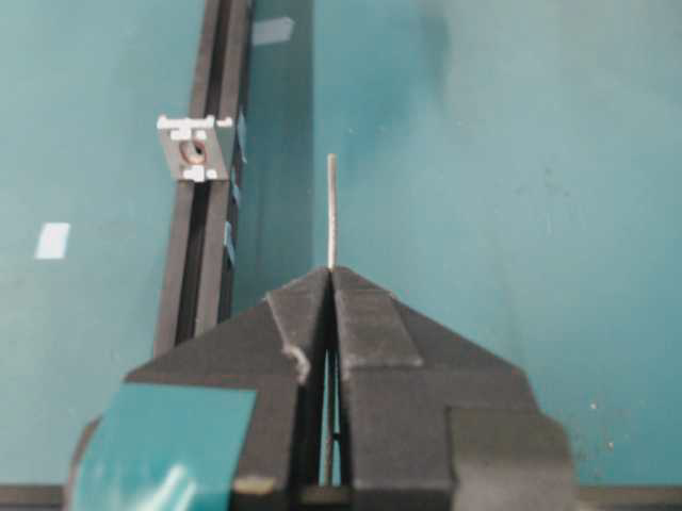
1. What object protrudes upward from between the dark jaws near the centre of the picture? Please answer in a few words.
A thin, pale rod
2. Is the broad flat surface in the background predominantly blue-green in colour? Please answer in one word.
Yes
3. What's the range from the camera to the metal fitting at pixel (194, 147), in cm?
23.9cm
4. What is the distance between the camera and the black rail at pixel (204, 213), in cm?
24.7cm
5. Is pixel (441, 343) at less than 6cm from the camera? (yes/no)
no
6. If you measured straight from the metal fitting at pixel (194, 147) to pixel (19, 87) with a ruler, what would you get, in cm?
14.9cm
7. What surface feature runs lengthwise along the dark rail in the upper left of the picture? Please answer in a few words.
A long, straight groove
